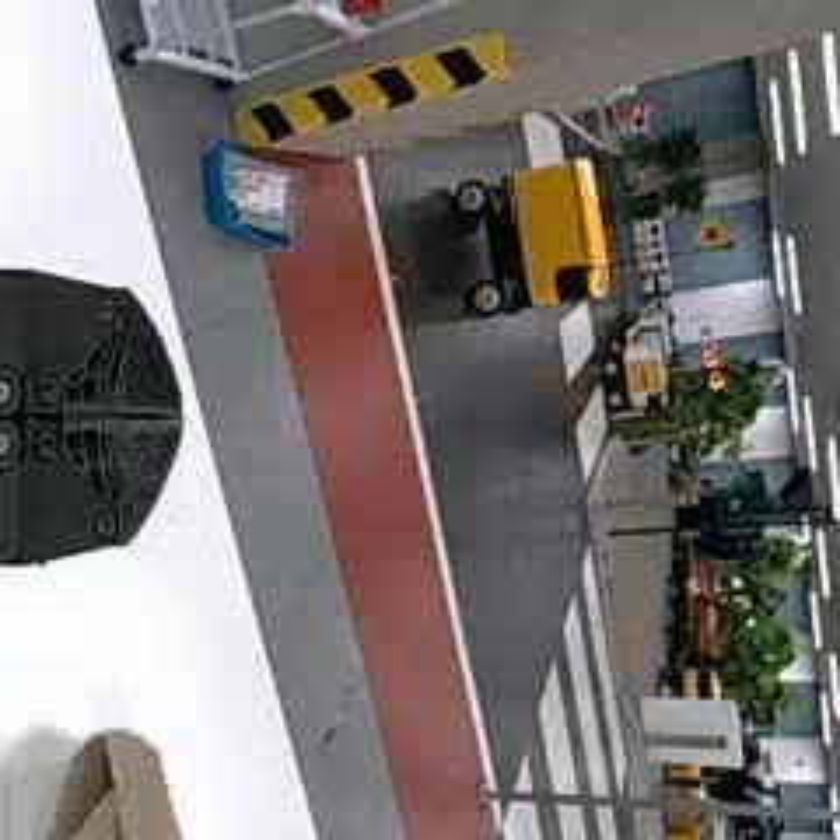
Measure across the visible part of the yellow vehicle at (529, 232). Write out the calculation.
Real size ≈ 69.1 cm
Edges: (519, 174), (543, 305)
Size in pixels = sqrt((543 - 519)^2 + (305 - 174)^2) = 133 px
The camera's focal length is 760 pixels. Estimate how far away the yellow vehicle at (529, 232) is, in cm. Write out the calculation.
Depth = focal length * real size / size in pixels = 760 * 69.1 / 133 = 394.9 cm
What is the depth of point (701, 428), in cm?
867.7
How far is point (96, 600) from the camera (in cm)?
48.8
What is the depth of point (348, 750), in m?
2.357
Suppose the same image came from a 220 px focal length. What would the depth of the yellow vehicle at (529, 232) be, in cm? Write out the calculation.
Depth = focal length * real size / size in pixels = 220 * 69.1 / 133 = 114.3 cm
